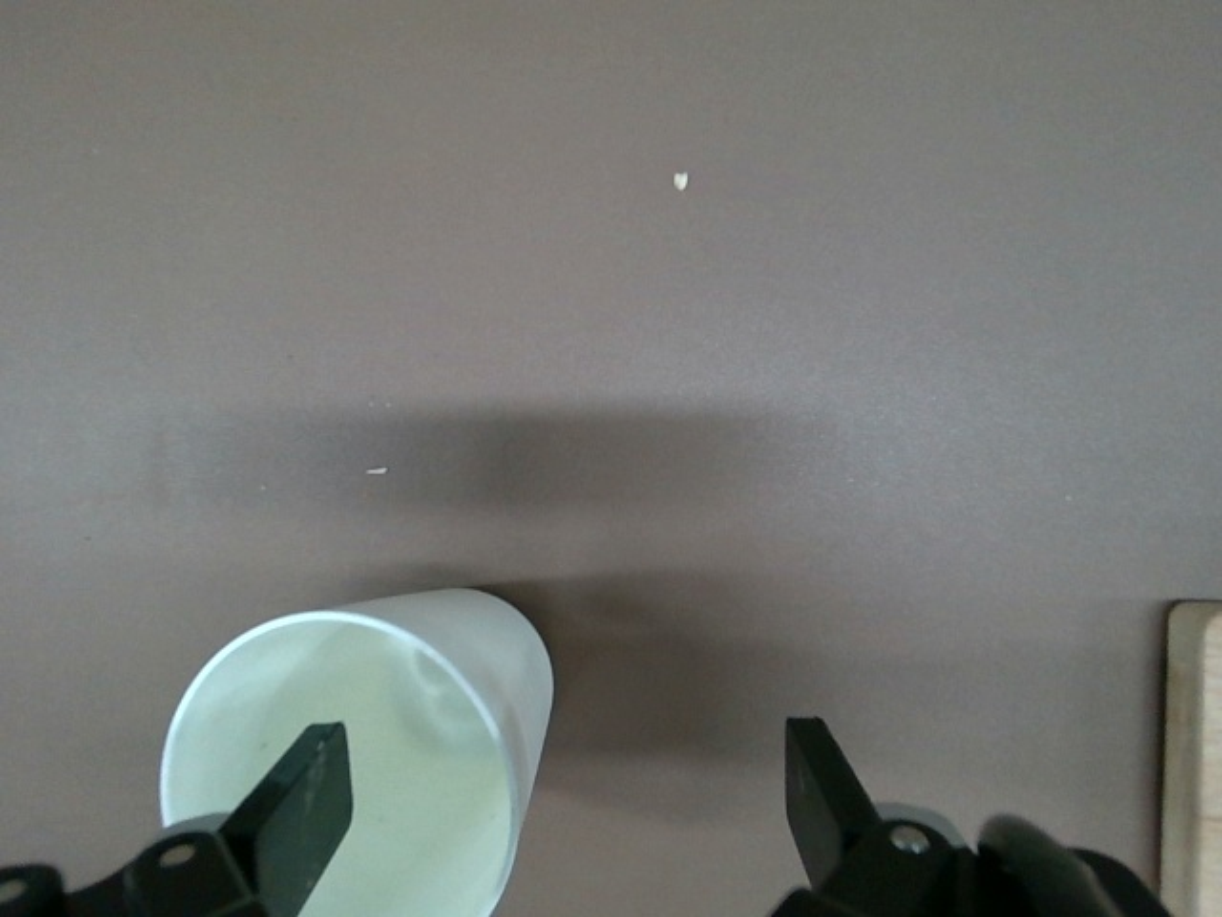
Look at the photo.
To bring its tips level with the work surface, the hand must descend 2.3 inches.
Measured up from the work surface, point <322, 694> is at 1.3 inches.
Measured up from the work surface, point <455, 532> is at 0.0 inches.
